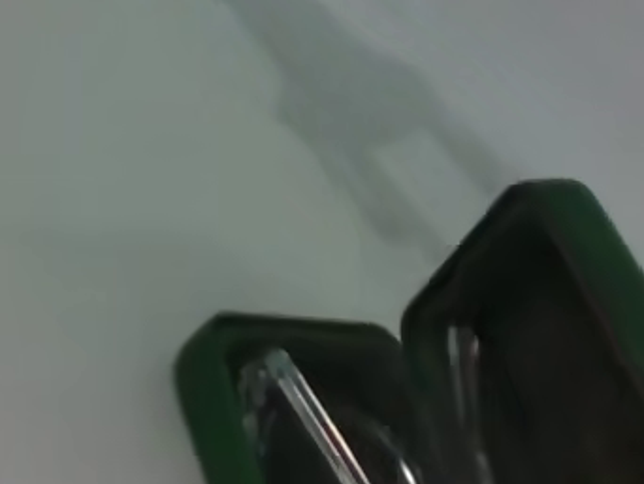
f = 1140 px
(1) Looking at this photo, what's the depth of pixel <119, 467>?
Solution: 24.4 cm.
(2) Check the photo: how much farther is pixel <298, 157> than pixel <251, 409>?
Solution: 9.7 cm.
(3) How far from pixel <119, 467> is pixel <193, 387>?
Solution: 2.7 cm.
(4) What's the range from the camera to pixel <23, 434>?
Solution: 23.2 cm.
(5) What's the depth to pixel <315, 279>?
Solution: 32.6 cm.
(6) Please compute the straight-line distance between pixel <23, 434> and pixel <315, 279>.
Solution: 11.5 cm.
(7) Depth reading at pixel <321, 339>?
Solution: 27.6 cm.
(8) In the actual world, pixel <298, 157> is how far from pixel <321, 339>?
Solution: 9.5 cm.
